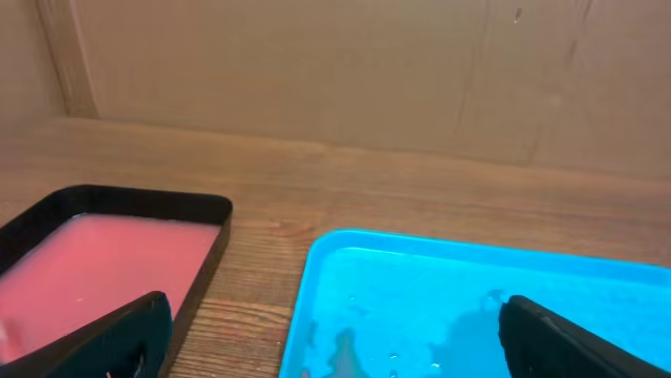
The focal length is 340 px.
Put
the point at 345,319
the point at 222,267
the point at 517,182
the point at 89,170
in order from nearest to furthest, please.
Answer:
the point at 345,319 < the point at 222,267 < the point at 89,170 < the point at 517,182

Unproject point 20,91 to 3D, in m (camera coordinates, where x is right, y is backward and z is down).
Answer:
(-0.523, -0.559, -0.162)

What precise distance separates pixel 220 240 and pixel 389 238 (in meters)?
0.173

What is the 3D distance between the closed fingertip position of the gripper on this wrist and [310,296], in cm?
21.5

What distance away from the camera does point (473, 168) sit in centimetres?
57.1

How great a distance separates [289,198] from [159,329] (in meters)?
0.360

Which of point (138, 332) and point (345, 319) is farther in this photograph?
point (345, 319)

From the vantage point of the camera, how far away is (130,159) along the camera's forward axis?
0.507 m

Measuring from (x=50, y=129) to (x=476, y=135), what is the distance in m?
0.730

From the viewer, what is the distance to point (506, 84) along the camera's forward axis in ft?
1.801

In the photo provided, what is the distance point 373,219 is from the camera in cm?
42.2

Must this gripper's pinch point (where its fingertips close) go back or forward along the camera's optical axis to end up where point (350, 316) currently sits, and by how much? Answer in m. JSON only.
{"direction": "forward", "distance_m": 0.195}

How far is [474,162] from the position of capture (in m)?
0.592

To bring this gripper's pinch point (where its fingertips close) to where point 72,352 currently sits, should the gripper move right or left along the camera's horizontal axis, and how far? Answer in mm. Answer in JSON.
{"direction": "left", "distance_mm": 47}

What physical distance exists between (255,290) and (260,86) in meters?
0.386

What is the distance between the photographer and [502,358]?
0.266 m

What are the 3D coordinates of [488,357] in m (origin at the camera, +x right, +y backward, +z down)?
(0.120, -0.266, 0.132)

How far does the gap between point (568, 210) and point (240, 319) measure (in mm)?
459

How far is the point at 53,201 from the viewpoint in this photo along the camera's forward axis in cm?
34.3

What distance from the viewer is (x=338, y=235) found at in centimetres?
36.4

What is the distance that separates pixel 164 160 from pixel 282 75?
233 mm

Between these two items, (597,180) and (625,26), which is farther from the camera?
(597,180)

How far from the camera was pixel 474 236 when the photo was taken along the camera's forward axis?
40.9 cm

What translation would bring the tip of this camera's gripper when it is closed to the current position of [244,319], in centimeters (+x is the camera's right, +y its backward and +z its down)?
(-7.5, -18.8, 7.5)

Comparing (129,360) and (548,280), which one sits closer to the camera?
(129,360)

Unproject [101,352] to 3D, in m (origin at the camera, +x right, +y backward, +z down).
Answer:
(-0.047, -0.068, 0.033)

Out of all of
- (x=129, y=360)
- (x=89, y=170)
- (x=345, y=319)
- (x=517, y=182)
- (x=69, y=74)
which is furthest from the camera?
(x=69, y=74)
